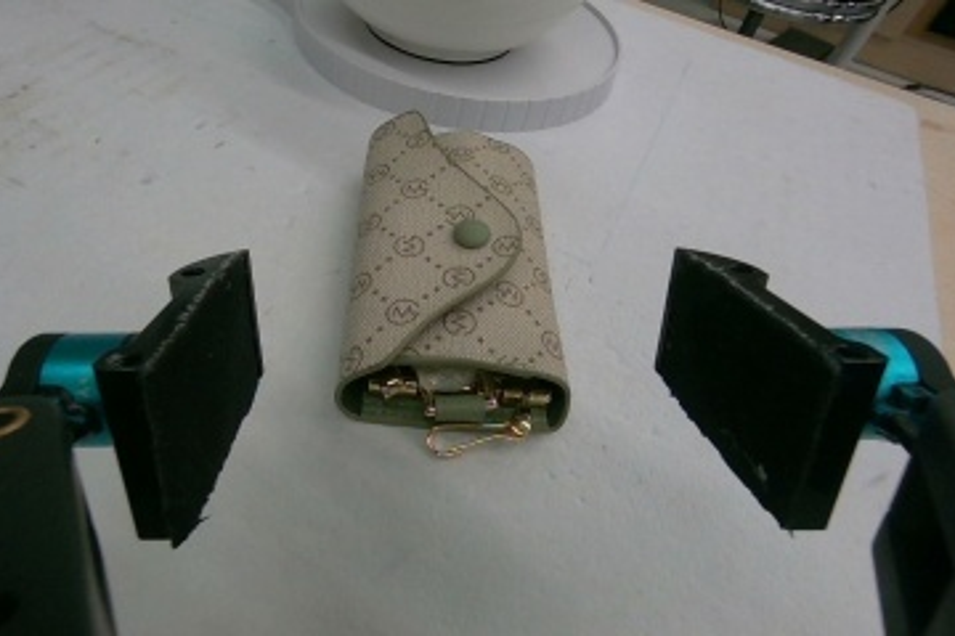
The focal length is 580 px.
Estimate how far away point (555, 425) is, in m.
0.152
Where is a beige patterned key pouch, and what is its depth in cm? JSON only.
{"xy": [454, 367], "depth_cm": 14.1}
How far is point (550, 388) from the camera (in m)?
0.153
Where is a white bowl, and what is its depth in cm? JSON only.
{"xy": [444, 30], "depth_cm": 23.3}
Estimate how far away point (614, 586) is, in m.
0.134
